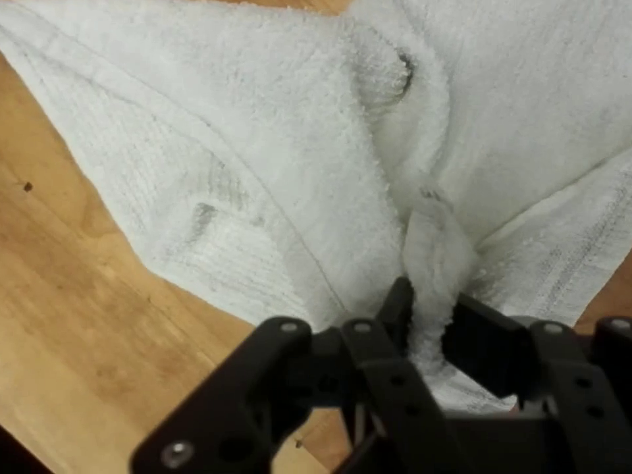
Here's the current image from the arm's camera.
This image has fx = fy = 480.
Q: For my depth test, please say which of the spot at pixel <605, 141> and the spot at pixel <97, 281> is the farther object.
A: the spot at pixel <97, 281>
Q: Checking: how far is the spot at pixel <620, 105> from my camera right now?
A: 0.204 meters
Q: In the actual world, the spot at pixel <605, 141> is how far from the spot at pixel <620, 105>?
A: 0.016 meters
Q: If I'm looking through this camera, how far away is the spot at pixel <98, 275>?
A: 0.297 meters
